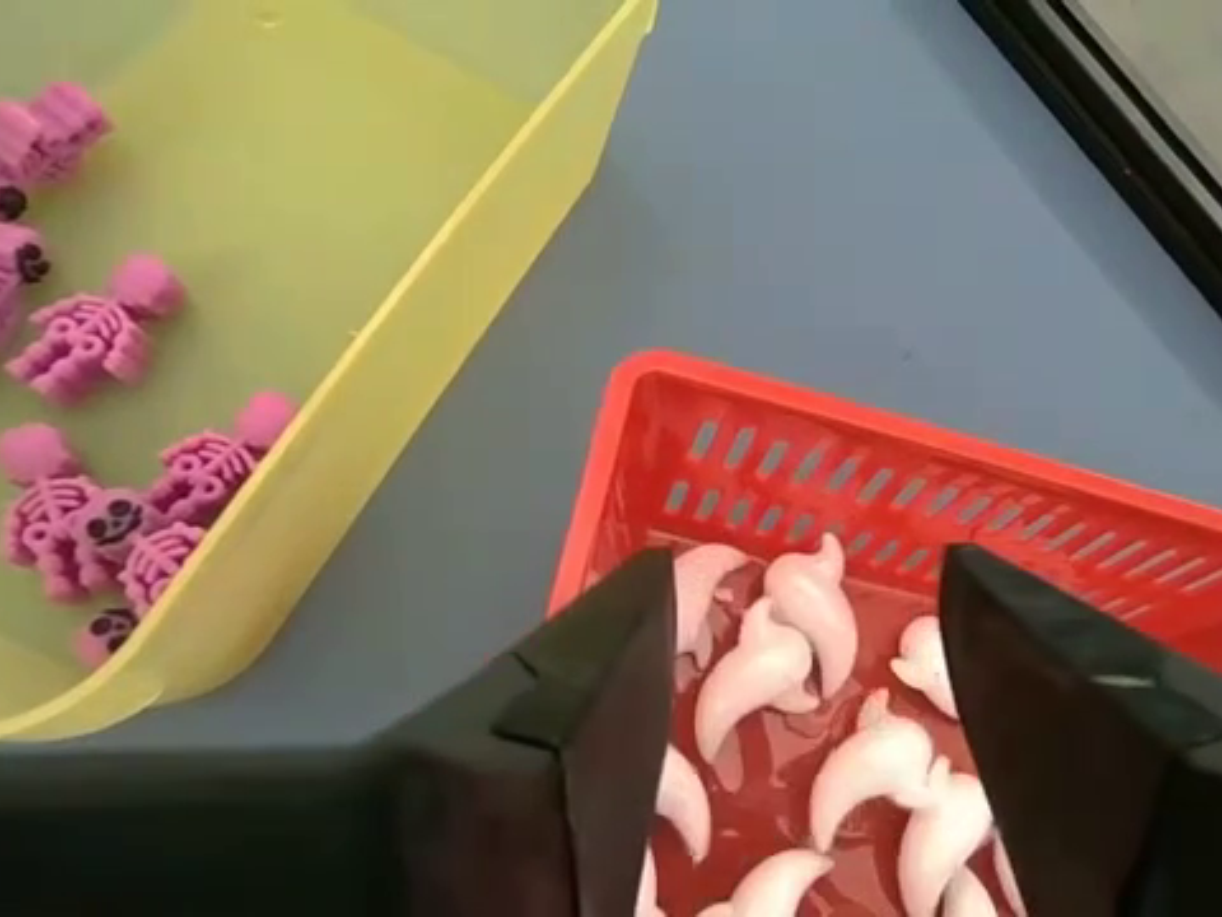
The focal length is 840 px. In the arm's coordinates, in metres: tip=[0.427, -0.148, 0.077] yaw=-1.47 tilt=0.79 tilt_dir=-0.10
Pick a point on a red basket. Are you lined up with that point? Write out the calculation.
Red basket: at (989, 497)
Going straight down, the gripper lands at: (715, 681)
Gap right in the image ≈ 0.047 m
Gap up in the image ≈ 0.031 m
Image right, in the arm's axes = (cos(yaw), sin(yaw)) = (cos(-1.47), sin(-1.47)) = (0.101, -0.995)
Image up, in the arm's axes = (-sin(yaw), cos(yaw)) = (0.995, 0.101)
Move = gap right * image right + gap up * image up = 0.047 * (0.101, -0.995) + 0.031 * (0.995, 0.101) = (0.036, -0.044) m
Goal = tip + move = (0.427, -0.148) + (0.036, -0.044) = (0.463, -0.192) m
Length of the move = sqrt(0.036^2 + (-0.044)^2) = 0.057 m
Lined up (within 0.02 m)? 0.057 >= 0.02, so no
